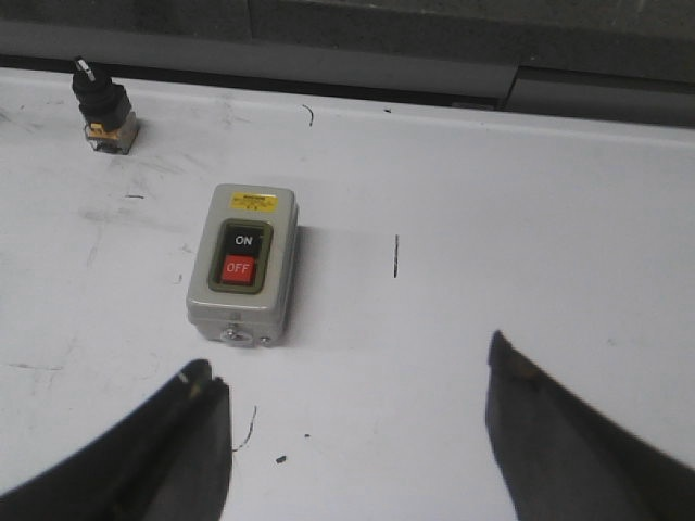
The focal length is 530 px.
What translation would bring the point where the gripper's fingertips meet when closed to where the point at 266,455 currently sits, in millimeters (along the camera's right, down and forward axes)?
(-49, 90, 199)

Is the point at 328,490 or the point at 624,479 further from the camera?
the point at 328,490

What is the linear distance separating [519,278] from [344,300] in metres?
0.13

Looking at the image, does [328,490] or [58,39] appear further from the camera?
[58,39]

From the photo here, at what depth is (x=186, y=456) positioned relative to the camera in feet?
0.30

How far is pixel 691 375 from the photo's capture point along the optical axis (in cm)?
35.4

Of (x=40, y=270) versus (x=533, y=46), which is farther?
(x=533, y=46)

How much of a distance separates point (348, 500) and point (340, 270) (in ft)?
0.49

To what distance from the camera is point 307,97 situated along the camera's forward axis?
484mm

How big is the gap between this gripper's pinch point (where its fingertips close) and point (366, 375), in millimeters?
234

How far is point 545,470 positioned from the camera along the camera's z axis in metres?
0.09

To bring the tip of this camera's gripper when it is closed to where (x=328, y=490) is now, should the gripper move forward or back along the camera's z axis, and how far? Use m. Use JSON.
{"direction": "forward", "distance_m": 0.190}

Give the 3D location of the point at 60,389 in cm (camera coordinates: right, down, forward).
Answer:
(-17.5, 8.7, 33.2)

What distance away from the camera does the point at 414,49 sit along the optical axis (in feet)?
1.41

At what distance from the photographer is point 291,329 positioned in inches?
14.16

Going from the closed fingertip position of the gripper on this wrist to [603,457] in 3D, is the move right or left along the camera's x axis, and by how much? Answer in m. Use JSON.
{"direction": "right", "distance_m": 0.032}

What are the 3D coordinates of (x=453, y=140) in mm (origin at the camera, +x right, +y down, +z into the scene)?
(94, -93, 464)

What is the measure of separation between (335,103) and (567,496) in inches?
17.25

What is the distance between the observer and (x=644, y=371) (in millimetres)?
354

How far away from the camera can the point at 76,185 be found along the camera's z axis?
1.376ft

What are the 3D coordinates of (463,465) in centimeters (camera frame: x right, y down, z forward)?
(7.0, 12.8, 31.7)

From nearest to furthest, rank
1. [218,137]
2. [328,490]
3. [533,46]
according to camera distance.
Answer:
1. [328,490]
2. [533,46]
3. [218,137]

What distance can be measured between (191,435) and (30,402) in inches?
11.46

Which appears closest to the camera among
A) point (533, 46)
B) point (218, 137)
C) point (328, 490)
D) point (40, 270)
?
point (328, 490)

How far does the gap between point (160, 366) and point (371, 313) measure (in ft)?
0.47

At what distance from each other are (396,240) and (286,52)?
0.634 ft

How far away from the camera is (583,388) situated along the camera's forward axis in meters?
0.35
